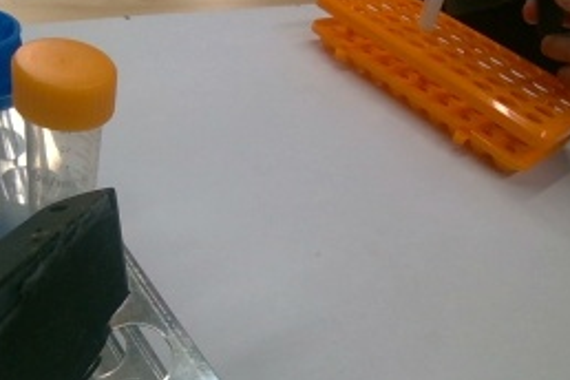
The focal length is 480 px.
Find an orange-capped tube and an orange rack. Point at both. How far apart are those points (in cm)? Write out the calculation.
Orange-capped tube: pixel (62, 71), depth ≈ 9.9 cm
Orange rack: pixel (509, 113), depth ≈ 34.8 cm
Difference across the image ≈ 19.9 cm
Depth difference = 34.8 − 9.9 = 24.9 cm
Total distance = √(difference across the image² + depth difference²) = √(19.9² + 24.9²) = 31.9 cm
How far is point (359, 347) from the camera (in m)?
0.223
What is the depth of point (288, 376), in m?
0.203
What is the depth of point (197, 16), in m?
0.445
